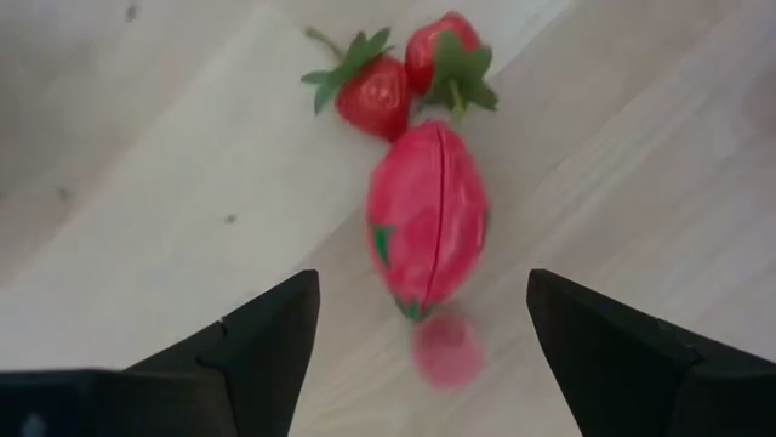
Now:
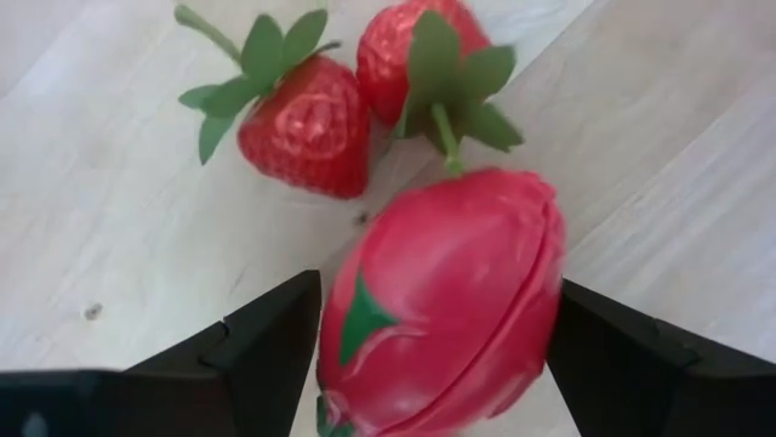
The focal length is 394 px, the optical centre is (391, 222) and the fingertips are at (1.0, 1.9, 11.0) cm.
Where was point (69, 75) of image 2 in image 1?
[231, 64]
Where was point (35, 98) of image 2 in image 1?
[209, 79]
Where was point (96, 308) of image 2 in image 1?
[232, 218]
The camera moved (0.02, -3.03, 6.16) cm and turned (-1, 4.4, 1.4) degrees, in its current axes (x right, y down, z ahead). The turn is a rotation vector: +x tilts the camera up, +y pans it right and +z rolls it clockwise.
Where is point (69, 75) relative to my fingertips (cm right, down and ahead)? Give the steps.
Match in image 1: (231, 64)
Lens distortion: small
With the camera's turn undone = (231, 64) rotated by (1, -4.4, -1.4) degrees = (189, 55)
Shift in x = 189 − 69 = 120 px
Pixels from centre = 189 − 391 = -202 px
Depth = (focal length × move right − pixels from centre × move ahead) / shift = (394 × 0.02 − (-202) × 6.16) / 120 = (7.88 − (-1244.32)) / 120 = 1252.2 / 120 = 10.4 cm
Right of the camera = (x − centre x) × depth / focal length = (69 − 391) × 10.4 / 394 = -8.5 cm
Down from the camera = (y − centre y) × depth / focal length = (75 − 222) × 10.4 / 394 = -3.9 cm
Offset = (right, down, depth) − fingertips = (-8.5, -3.9, 10.4) − (1.0, 1.9, 11.0) = (-9.5, -5.8, -0.6) cm
Is that point where the fingertips would close? no
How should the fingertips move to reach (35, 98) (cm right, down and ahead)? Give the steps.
Match in image 1: (209, 79)
Lens distortion: small
With the camera's turn undone = (209, 79) rotated by (1, -4.4, -1.4) degrees = (166, 70)
Shift in x = 166 − 35 = 131 px
Pixels from centre = 166 − 391 = -225 px
Depth = (focal length × move right − pixels from centre × move ahead) / shift = (394 × 0.02 − (-225) × 6.16) / 131 = (7.88 − (-1386)) / 131 = 1393.88 / 131 = 10.6 cm
Right of the camera = (x − centre x) × depth / focal length = (35 − 391) × 10.6 / 394 = -9.6 cm
Down from the camera = (y − centre y) × depth / focal length = (98 − 222) × 10.6 / 394 = -3.3 cm
Offset = (right, down, depth) − fingertips = (-9.6, -3.3, 10.6) − (1.0, 1.9, 11.0) = (-10.6, -5.2, -0.4) cm
Is that point where the fingertips would close? no
